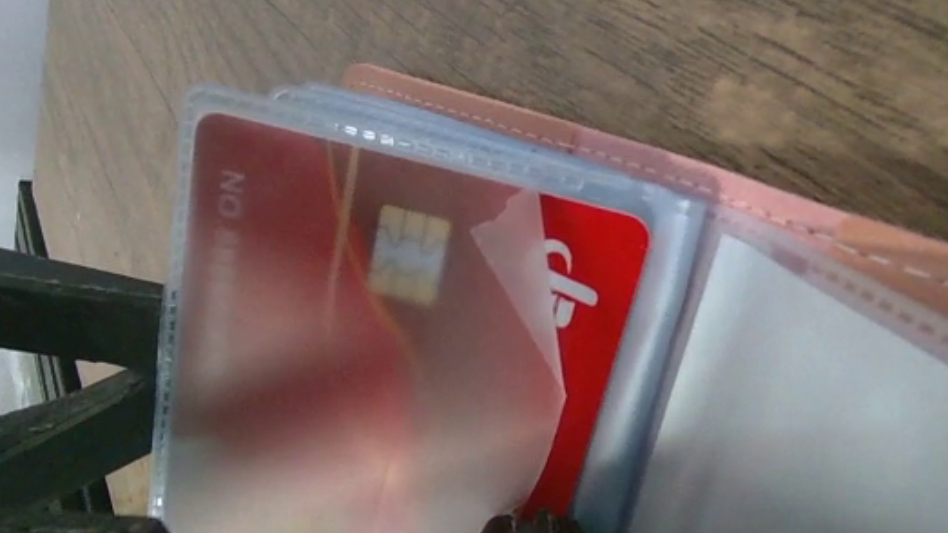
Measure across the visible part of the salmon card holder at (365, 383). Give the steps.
Actual span: about 5.5 cm
Edges: (160, 372), (574, 481)
Span in the image = sqrt((574 - 160)^2 + (481 - 372)^2) = 428 px
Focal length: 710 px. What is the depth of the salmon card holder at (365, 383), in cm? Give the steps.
Depth = focal length * actual span / span in the image = 710 * 5.5 / 428 = 9.1 cm
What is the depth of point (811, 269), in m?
0.071
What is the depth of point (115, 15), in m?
0.287
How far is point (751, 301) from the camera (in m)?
0.075
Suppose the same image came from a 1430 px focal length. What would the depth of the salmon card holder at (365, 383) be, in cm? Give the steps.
Depth = focal length * actual span / span in the image = 1430 * 5.5 / 428 = 18.4 cm
